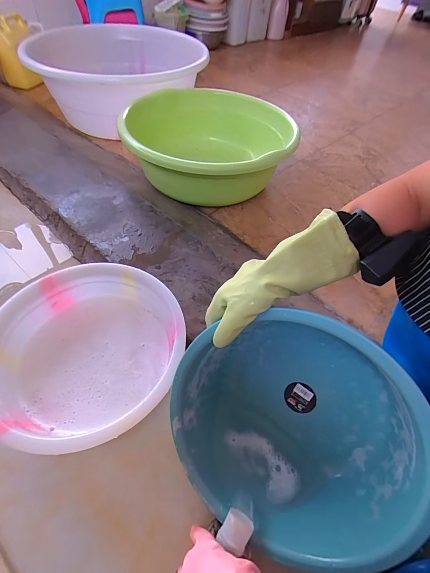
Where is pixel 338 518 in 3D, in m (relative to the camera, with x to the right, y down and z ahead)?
(0.175, 0.329, 0.402)

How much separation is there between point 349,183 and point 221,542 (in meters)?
1.263

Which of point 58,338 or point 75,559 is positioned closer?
point 75,559

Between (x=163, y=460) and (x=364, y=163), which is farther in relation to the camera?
(x=364, y=163)

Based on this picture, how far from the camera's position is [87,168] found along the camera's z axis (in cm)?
102.9

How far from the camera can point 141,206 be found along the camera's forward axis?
88.1cm

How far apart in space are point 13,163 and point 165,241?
73.6cm

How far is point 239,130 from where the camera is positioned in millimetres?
1110

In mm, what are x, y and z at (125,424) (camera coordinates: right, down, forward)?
(-132, 202, 415)

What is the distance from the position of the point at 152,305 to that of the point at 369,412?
0.436m

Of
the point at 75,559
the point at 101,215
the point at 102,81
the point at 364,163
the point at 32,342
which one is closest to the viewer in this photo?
the point at 75,559

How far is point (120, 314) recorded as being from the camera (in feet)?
2.019

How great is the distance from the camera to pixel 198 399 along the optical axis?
0.477 meters

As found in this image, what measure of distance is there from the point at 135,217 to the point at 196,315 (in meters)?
0.384

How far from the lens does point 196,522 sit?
441 millimetres

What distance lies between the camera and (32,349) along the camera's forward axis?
1.833ft

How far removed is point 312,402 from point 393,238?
0.289 meters

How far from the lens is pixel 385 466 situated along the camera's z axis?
1.319 feet

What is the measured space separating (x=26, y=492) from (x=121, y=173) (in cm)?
96.1

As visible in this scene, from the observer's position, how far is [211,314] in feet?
1.346

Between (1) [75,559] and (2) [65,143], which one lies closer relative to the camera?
(1) [75,559]

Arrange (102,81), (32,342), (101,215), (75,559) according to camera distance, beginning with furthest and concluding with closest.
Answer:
(102,81), (101,215), (32,342), (75,559)

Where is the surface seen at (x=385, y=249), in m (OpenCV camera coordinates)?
(0.204, -0.045, 0.338)
